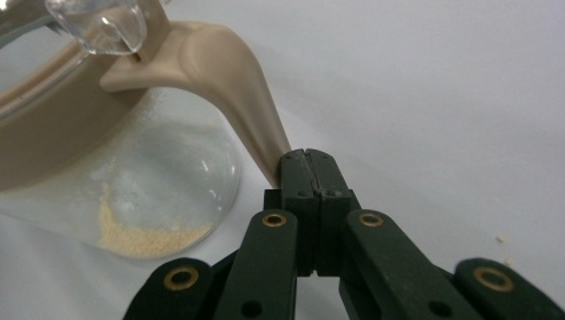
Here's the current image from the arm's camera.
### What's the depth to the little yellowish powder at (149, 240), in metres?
0.136 metres

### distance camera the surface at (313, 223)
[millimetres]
72 millimetres

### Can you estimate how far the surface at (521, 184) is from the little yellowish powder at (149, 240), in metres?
0.165 metres

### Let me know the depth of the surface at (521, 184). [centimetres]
11.9 centimetres

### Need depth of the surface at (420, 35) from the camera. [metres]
0.173 metres

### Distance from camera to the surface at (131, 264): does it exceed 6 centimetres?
yes

